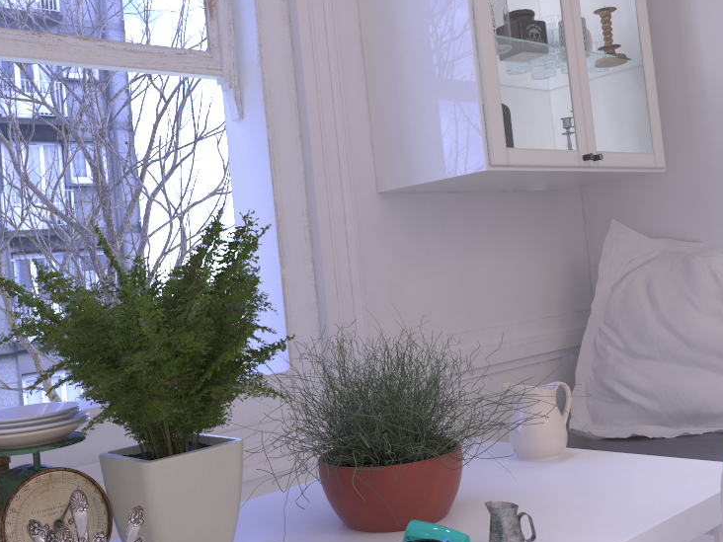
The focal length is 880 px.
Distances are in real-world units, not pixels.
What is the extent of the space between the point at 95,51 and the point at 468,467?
1.22m

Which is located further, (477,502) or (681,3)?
(681,3)

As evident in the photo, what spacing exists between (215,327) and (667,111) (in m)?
1.90

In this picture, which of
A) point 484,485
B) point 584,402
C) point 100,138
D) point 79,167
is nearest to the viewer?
point 484,485

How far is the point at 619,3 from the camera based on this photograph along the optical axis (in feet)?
8.14

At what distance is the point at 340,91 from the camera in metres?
2.26

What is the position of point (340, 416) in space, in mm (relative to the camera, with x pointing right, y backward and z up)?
(-33, -1375, -225)

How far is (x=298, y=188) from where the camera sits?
221 centimetres

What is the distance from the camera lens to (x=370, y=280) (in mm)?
2301

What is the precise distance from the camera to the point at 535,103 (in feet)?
7.15

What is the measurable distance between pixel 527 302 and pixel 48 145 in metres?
3.52

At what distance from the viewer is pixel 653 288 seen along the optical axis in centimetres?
260

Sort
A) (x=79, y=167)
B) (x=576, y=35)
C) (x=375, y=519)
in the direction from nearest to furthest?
(x=375, y=519) → (x=576, y=35) → (x=79, y=167)

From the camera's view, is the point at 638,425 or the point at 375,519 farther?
the point at 638,425

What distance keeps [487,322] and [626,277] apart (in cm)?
46

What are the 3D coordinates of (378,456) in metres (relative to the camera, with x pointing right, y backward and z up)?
(0.03, -1.39, -0.29)

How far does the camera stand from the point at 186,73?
2.13 meters

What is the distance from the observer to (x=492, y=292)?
2.62 metres

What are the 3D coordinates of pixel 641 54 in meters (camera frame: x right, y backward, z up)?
(0.83, -2.54, 0.64)

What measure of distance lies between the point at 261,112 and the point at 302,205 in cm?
26

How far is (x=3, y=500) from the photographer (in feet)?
4.29

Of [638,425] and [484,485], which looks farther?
[638,425]

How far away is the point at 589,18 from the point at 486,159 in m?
0.63
